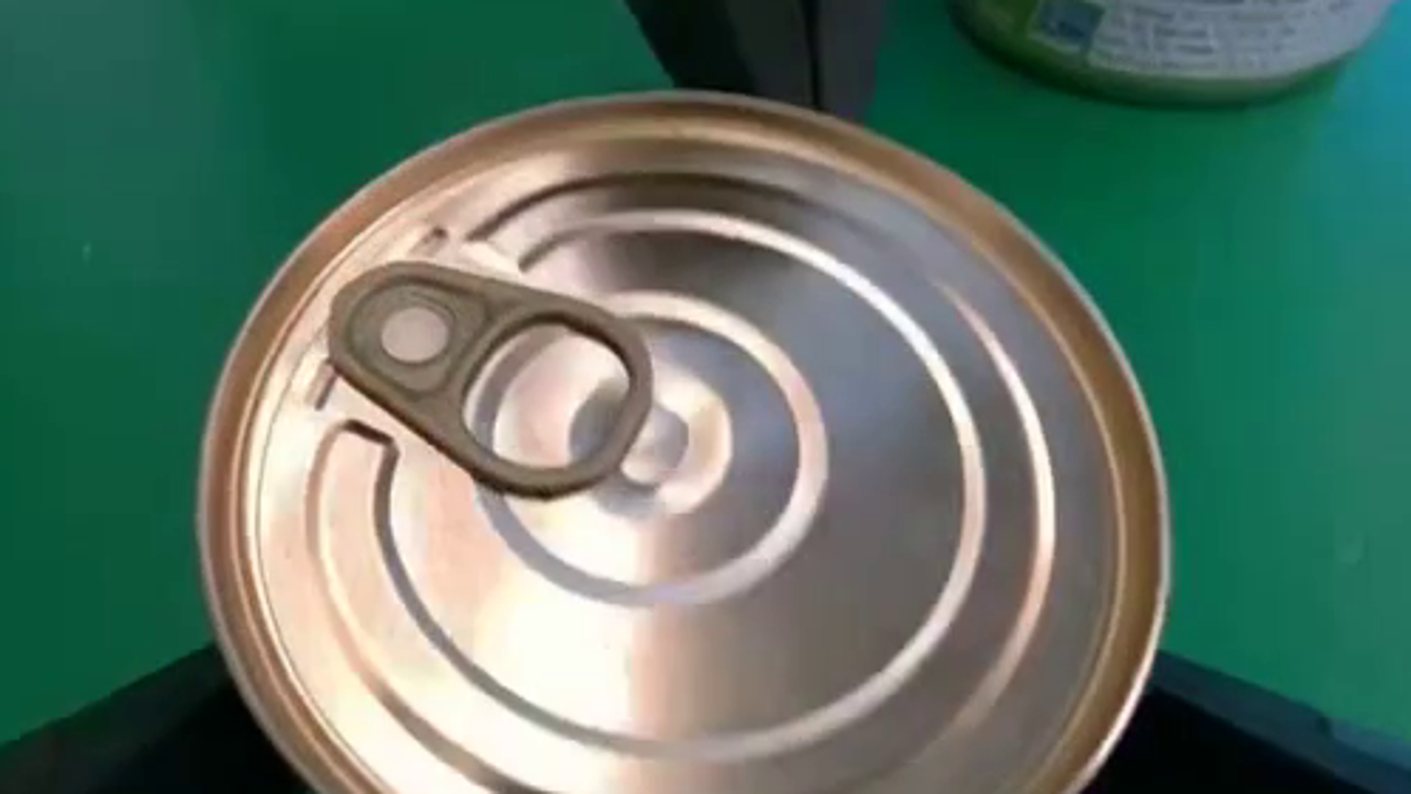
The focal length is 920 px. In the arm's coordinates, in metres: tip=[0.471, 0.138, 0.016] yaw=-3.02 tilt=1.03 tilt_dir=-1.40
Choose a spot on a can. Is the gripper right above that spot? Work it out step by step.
Can: pixel (681, 537)
Where the gripper would land: (661, 639)
Gap right in the picture ≈ 0.003 m
Gap up in the picture ≈ -0.003 m
Picture right, in the arm's axes = (cos(yaw), sin(yaw)) = (cos(-3.02), sin(-3.02)) = (-0.993, -0.121)
Picture up, in the arm's axes = (-sin(yaw), cos(yaw)) = (0.121, -0.993)
Move = gap right · picture right + gap up · picture up = 0.003 · (-0.993, -0.121) + (-0.003) · (0.121, -0.993) = (-0.003, 0.003) m
Target = tip + move = (0.471, 0.138) + (-0.003, 0.003) = (0.468, 0.141) m
Length of the move = √((-0.003)² + 0.003²) = 0.004 m
Lined up (within 0.02 m)? 0.004 < 0.02, so yes
